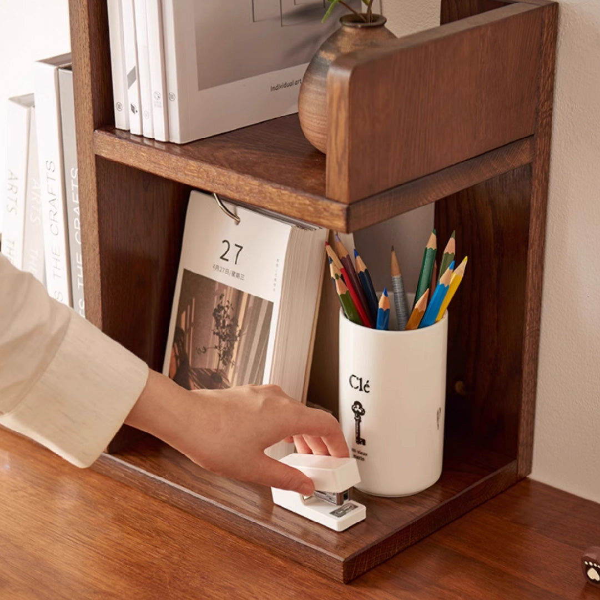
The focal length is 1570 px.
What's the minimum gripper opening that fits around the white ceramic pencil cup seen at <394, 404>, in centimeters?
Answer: 6.9 centimeters
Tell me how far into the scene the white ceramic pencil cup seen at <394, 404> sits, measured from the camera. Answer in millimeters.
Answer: 1024 millimeters
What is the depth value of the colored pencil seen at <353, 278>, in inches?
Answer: 40.8 inches
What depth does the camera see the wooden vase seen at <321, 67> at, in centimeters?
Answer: 95.0 centimeters
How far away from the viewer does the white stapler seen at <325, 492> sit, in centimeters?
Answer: 101.9 centimeters
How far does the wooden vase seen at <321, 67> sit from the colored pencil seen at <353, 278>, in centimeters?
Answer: 15.5 centimeters
